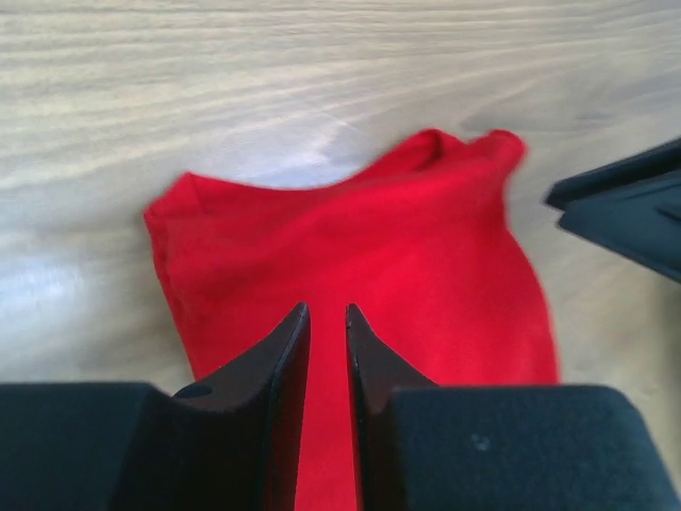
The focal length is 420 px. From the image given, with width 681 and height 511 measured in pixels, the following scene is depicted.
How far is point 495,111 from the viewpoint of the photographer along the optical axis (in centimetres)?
29.9

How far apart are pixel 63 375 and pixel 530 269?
0.896ft

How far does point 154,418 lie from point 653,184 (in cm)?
19.4

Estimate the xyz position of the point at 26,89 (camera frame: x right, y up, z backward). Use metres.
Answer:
(-0.130, 0.070, -0.169)

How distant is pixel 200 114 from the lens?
20.2cm

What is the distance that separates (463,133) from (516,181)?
0.061 meters

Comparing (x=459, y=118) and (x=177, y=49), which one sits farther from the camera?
(x=459, y=118)

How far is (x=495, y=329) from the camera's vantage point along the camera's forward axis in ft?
0.879

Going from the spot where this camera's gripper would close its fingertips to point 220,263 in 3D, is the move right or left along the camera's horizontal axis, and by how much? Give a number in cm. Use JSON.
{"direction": "left", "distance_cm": 4.9}

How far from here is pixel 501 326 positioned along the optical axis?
0.270 metres

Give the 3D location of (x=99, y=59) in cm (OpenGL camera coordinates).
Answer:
(-10.7, 8.9, -18.1)

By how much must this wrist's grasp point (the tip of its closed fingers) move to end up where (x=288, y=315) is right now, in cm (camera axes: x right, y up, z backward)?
(-1.1, 0.1, 1.8)

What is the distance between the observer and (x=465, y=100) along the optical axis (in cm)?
28.6

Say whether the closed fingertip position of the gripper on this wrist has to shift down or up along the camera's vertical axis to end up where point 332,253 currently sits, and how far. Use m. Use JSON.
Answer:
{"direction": "up", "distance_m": 0.022}

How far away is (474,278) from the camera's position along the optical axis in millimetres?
262

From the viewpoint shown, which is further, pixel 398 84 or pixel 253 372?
pixel 398 84

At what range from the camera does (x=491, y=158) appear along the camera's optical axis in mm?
254

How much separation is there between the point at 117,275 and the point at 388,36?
8.10 inches

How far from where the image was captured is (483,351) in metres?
0.264

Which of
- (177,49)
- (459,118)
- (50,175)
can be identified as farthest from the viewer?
(459,118)

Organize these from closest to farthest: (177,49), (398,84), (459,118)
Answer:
(177,49) < (398,84) < (459,118)

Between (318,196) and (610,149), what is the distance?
305 mm

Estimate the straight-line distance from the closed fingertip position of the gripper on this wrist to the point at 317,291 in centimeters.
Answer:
7.1

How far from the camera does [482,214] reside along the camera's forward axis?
266 mm

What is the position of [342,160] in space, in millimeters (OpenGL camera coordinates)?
(-1, 58, -240)

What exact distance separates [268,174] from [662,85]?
427 mm

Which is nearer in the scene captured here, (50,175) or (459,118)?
(50,175)
